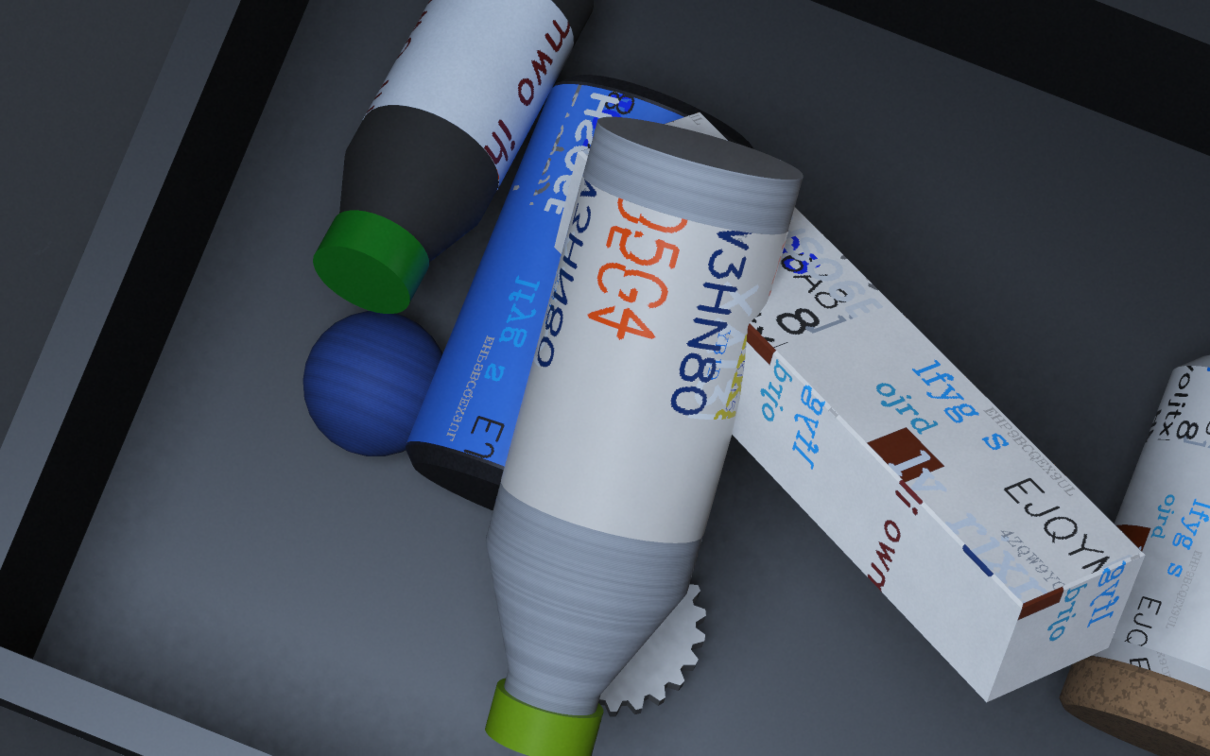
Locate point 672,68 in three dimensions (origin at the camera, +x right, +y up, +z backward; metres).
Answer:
(0.020, 0.093, -1.258)

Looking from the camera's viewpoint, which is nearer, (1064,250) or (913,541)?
(913,541)

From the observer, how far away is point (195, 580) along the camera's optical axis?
4.048 feet

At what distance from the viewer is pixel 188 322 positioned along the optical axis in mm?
1245

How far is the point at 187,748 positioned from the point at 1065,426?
0.966ft

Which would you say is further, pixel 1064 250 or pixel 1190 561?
pixel 1064 250

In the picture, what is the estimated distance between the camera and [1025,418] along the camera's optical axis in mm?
1243

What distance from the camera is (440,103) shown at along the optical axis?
117.2cm

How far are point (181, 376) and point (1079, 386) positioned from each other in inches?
10.54

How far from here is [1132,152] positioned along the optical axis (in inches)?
49.43

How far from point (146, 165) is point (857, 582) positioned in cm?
25.4

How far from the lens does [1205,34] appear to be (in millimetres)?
1141

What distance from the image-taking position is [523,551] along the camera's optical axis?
110.1 cm

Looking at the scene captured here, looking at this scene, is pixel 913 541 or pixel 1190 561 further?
pixel 1190 561

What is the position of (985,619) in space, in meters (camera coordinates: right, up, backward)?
(0.096, -0.061, -1.049)

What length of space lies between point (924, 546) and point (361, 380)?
0.210 m

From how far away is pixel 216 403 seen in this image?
1242 millimetres
